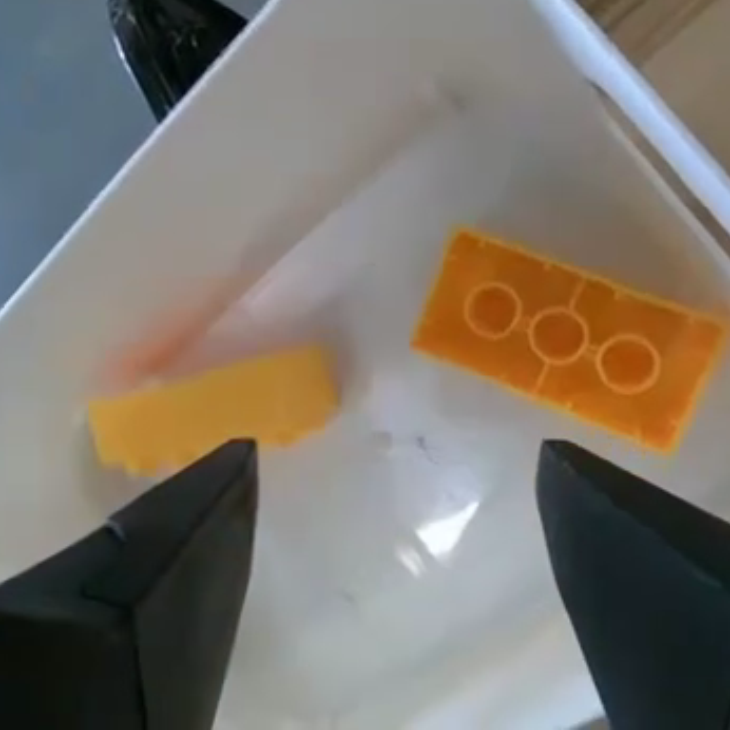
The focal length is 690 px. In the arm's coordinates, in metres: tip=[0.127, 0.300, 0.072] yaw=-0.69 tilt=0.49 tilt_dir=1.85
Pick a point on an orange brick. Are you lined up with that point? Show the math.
Orange brick: at (570, 361)
Where the gripper would land: (508, 405)
Error right in the image ≈ 0.018 m
Error up in the image ≈ 0.014 m
Image right, in the arm's axes = (cos(yaw), sin(yaw)) = (cos(-0.69), sin(-0.69)) = (0.771, -0.637)
Image up, in the arm's axes = (-sin(yaw), cos(yaw)) = (0.637, 0.771)
Move = error right * image right + error up * image up = 0.018 * (0.771, -0.637) + 0.014 * (0.637, 0.771) = (0.023, -0.001) m
Goal = tip + move = (0.127, 0.300) + (0.023, -0.001) = (0.150, 0.299) m
Distance to move = sqrt(0.023^2 + (-0.001)^2) = 0.023 m
Lined up (within 0.02 m)? 0.023 >= 0.02, so no
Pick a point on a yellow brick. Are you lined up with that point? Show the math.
Yellow brick: at (214, 410)
Where the gripper would land: (508, 405)
Error right in the image ≈ -0.072 m
Error up in the image ≈ -0.001 m
Image right, in the arm's axes = (cos(yaw), sin(yaw)) = (cos(-0.69), sin(-0.69)) = (0.771, -0.637)
Image up, in the arm's axes = (-sin(yaw), cos(yaw)) = (0.637, 0.771)
Move = error right * image right + error up * image up = -0.072 * (0.771, -0.637) + (-0.001) * (0.637, 0.771) = (-0.056, 0.045) m
Goal = tip + move = (0.127, 0.300) + (-0.056, 0.045) = (0.071, 0.345) m
Distance to move = sqrt((-0.056)^2 + 0.045^2) = 0.072 m
Lined up (within 0.02 m)? 0.072 >= 0.02, so no
